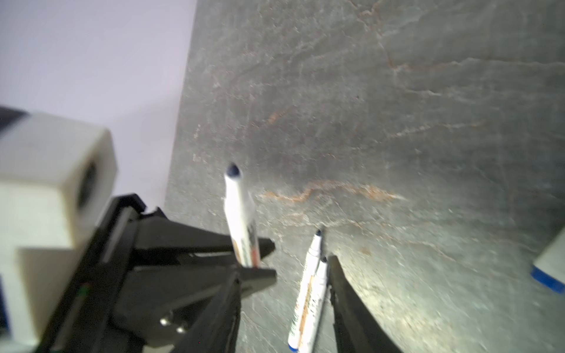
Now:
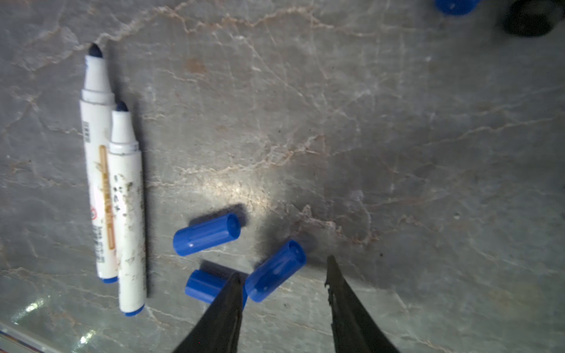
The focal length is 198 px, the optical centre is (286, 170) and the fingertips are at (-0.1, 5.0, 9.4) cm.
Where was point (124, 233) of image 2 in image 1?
[310, 326]
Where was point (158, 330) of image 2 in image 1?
out of view
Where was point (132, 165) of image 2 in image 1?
[323, 290]
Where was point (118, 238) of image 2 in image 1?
[306, 327]
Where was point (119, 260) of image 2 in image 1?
[303, 340]
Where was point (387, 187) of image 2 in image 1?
out of view
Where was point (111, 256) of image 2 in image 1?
[299, 334]
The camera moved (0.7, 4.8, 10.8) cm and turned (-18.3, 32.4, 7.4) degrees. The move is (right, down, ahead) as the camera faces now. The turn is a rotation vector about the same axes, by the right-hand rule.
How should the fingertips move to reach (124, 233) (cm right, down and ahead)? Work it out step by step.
Same point in image 1: (310, 326)
Lens distortion: small
With the camera's turn undone = (310, 326) rotated by (18.3, -32.4, -7.4) degrees = (212, 251)
Parallax in x = 212 - 124 = 88 px
Pixels from centre = 212 - 286 = -74 px
Depth = (focal length · move right - pixels from centre · move ahead) / parallax = (198 · 0.7 - (-74) · 10.8) / 88 = (138.6 - (-799.2)) / 88 = 937.8 / 88 = 10.7 cm
Right of the camera ≈ -8.7 cm
Down from the camera ≈ 3.2 cm
Offset = (right, down, depth) - fingertips = (-8.7, 3.2, 10.7) - (-0.1, 5.0, 9.4) = (-8.6, -1.8, 1.3) cm
Is that point where the fingertips would close? no
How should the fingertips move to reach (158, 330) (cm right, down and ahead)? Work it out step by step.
Same point in image 1: out of view, so can't triangulate
Estimated depth ≈ 14.6 cm
Right of the camera ≈ -9.5 cm
Down from the camera ≈ 11.1 cm
Offset = (right, down, depth) - fingertips = (-9.5, 11.1, 14.6) - (-0.1, 5.0, 9.4) = (-9.4, 6.1, 5.2) cm
Is that point where the fingertips would close? no
